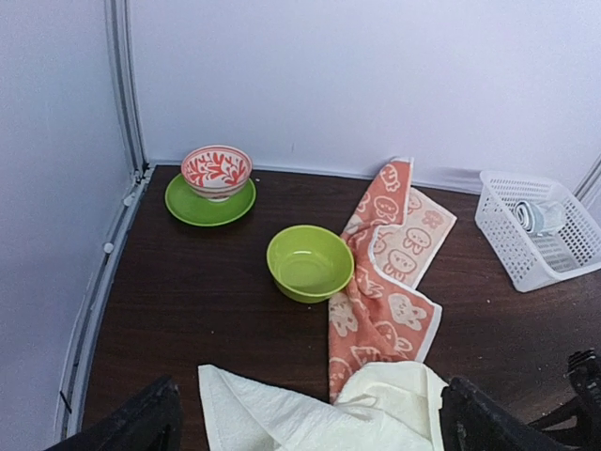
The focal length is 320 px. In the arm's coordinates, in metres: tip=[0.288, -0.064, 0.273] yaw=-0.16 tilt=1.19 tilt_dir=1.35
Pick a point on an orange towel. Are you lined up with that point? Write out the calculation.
Orange towel: pixel (382, 321)
Going straight down, the gripper lands: below the picture
Offset right in the picture ≈ 0.137 m
Offset up in the picture ≈ 0.168 m
Picture right, in the arm's axes = (cos(yaw), sin(yaw)) = (cos(-0.16), sin(-0.16)) = (0.987, -0.159)
Picture up, in the arm's axes = (-sin(yaw), cos(yaw)) = (0.159, 0.987)
Move = offset right × picture right + offset up × picture up = 0.137 × (0.987, -0.159) + 0.168 × (0.159, 0.987) = (0.162, 0.144) m
Goal = tip + move = (0.288, -0.064) + (0.162, 0.144) = (0.450, 0.080) m
Distance to move = √(0.162² + 0.144²) = 0.217 m
Lined up (within 0.02 m)? 0.217 ≥ 0.02, so no
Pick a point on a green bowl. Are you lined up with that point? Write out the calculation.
Green bowl: pixel (310, 260)
Going straight down, the gripper lands: below the picture
Offset right in the picture ≈ 0.039 m
Offset up in the picture ≈ 0.255 m
Picture right, in the arm's axes = (cos(yaw), sin(yaw)) = (cos(-0.16), sin(-0.16)) = (0.987, -0.159)
Picture up, in the arm's axes = (-sin(yaw), cos(yaw)) = (0.159, 0.987)
Move = offset right × picture right + offset up × picture up = 0.039 × (0.987, -0.159) + 0.255 × (0.159, 0.987) = (0.079, 0.245) m
Goal = tip + move = (0.288, -0.064) + (0.079, 0.245) = (0.367, 0.181) m
Distance to move = √(0.079² + 0.245²) = 0.257 m
Lined up (within 0.02 m)? 0.257 ≥ 0.02, so no
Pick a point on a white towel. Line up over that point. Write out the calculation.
White towel: pixel (387, 406)
Going straight down, the gripper lands: below the picture
Offset right in the picture ≈ 0.134 m
Offset up in the picture ≈ 0.055 m
Picture right, in the arm's axes = (cos(yaw), sin(yaw)) = (cos(-0.16), sin(-0.16)) = (0.987, -0.159)
Picture up, in the arm's axes = (-sin(yaw), cos(yaw)) = (0.159, 0.987)
Move = offset right × picture right + offset up × picture up = 0.134 × (0.987, -0.159) + 0.055 × (0.159, 0.987) = (0.141, 0.033) m
Goal = tip + move = (0.288, -0.064) + (0.141, 0.033) = (0.429, -0.031) m
Distance to move = √(0.141² + 0.033²) = 0.145 m
Lined up to begin with (within 0.02 m)? 0.145 ≥ 0.02, so no
